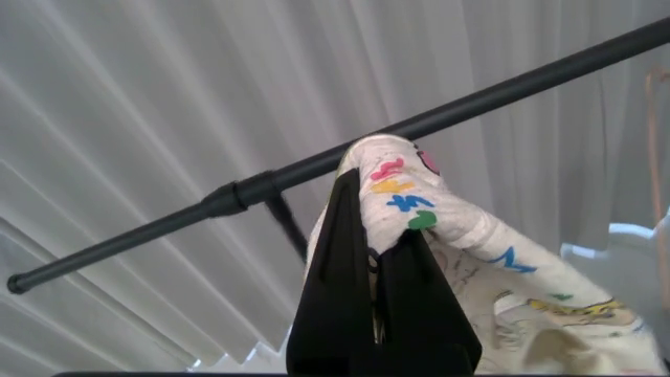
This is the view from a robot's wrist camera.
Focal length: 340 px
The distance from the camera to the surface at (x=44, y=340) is 133.9 centimetres.
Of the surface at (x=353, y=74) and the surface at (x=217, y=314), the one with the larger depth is the surface at (x=217, y=314).
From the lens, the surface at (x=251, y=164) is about 101.3 centimetres away.
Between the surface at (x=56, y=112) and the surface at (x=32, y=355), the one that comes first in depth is the surface at (x=56, y=112).
